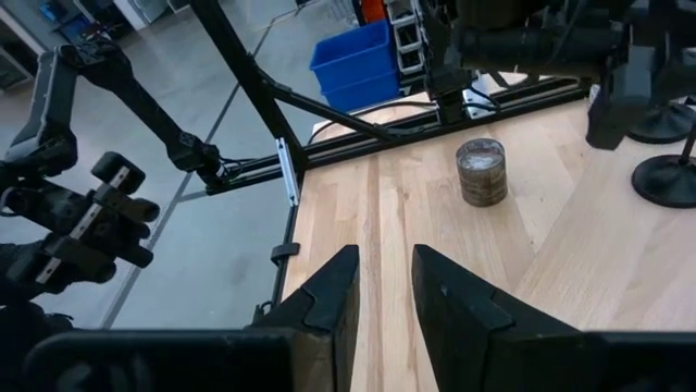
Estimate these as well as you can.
Prompt: Quick one: depth of the surface at (4, 74)? Reply in plain English.
Response: About 16.5 feet.

Prompt: How far is the surface at (145, 298) from me, looking through this camera? Reply in plain English.
Response: Approximately 7.0 feet.

Prompt: Give the 3D distance separating the surface at (146, 17) and the surface at (4, 74). Reply in plain English.
Response: Somewhere around 7.0 feet.

Prompt: What's the z-distance of the surface at (324, 72) from the camera? Reply in plain English.
Response: I'd say 7.8 feet.

Prompt: distance from camera to the surface at (156, 244)? Reply in plain English.
Response: Estimated at 8.2 feet.

Prompt: Between the surface at (575, 325) and the surface at (146, 17), which is further from where the shot was taken? Reply in plain English.
Response: Farther: the surface at (146, 17)

